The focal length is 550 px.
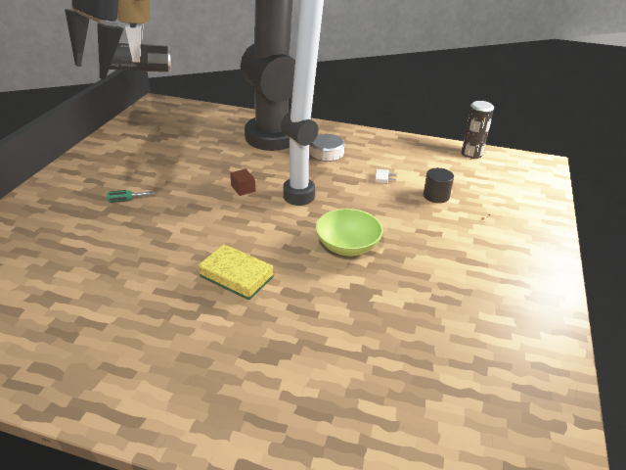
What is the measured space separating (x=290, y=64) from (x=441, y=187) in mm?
445

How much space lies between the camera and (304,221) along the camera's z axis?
1122mm

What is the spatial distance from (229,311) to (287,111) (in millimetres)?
620

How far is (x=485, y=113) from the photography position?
1265 mm

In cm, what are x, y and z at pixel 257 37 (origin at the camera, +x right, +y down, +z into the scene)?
(-12.5, -44.5, 123.5)

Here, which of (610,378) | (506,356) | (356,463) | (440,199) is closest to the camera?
(356,463)

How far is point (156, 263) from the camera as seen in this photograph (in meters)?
1.01

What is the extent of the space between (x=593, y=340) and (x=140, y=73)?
1893 millimetres

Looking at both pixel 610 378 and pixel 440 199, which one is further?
pixel 610 378

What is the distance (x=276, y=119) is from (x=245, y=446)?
2.737ft

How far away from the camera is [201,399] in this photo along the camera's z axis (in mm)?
776

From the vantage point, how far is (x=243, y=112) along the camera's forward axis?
153.2 centimetres

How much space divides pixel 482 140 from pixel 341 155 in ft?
1.11

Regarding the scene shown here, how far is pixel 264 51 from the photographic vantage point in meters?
1.24

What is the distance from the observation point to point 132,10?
3.427 ft

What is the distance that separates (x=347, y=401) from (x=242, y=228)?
45.0 cm

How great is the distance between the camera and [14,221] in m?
1.10

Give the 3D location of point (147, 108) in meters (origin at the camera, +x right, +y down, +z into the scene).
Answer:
(-0.467, -0.357, 1.539)

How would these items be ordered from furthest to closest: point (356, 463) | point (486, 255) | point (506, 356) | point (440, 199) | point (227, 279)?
point (440, 199)
point (486, 255)
point (227, 279)
point (506, 356)
point (356, 463)

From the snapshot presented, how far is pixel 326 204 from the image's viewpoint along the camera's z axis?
1175mm

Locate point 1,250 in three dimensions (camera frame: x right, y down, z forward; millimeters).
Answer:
(-587, 29, 1029)

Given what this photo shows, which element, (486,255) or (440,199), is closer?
(486,255)

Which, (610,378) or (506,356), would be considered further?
(610,378)
